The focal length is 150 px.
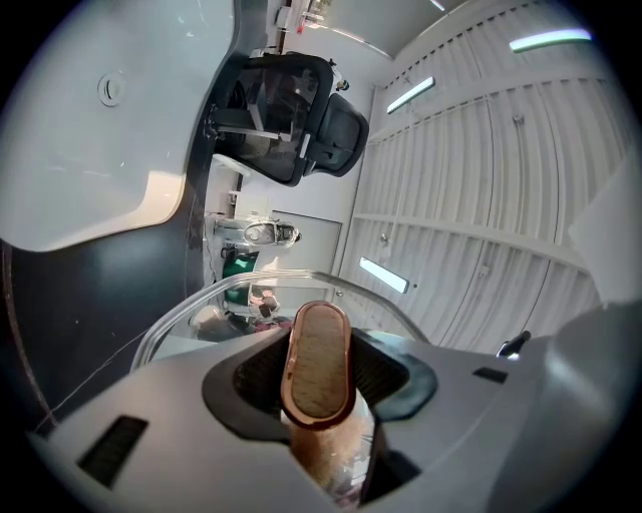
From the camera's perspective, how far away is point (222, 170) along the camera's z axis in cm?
178.9

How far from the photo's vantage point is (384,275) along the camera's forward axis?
2094 millimetres

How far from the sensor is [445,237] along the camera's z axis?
1.570 metres

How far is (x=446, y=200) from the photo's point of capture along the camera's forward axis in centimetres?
158.2

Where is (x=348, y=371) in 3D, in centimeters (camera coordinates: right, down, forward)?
(1.6, 7.1, 7.6)

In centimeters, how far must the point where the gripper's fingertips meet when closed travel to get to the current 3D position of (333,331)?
1.2

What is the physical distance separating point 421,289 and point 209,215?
304.4 centimetres

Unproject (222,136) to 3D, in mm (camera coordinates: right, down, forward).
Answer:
(-356, -420, 406)

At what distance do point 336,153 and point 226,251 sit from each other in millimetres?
2714

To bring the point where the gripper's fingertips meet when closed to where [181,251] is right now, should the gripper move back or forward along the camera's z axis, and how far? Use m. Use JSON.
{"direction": "forward", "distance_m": 0.123}

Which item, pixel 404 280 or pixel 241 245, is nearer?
pixel 404 280

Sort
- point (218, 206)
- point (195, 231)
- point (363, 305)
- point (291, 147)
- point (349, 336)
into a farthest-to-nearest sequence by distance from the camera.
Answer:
1. point (363, 305)
2. point (218, 206)
3. point (291, 147)
4. point (195, 231)
5. point (349, 336)

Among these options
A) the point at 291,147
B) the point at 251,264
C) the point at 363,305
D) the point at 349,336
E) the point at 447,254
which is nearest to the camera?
the point at 349,336

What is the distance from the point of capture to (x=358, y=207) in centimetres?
352.0

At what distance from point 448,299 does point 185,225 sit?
7.294 feet

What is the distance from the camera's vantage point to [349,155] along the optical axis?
50.5cm

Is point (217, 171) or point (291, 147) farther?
point (217, 171)

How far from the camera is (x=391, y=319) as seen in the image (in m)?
2.238

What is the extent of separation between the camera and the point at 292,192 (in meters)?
3.043

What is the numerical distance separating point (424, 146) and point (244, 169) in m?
2.725

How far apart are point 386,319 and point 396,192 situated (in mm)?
2263

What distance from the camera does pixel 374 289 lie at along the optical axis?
2.756 m

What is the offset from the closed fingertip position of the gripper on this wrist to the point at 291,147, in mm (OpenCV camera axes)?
(-111, -419, 348)

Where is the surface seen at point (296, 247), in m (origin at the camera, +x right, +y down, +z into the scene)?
(-0.574, -0.113, 3.470)

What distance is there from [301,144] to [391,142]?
3387 mm

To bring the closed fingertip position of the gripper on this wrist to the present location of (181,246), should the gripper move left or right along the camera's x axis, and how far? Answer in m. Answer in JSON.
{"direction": "left", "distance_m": 0.279}
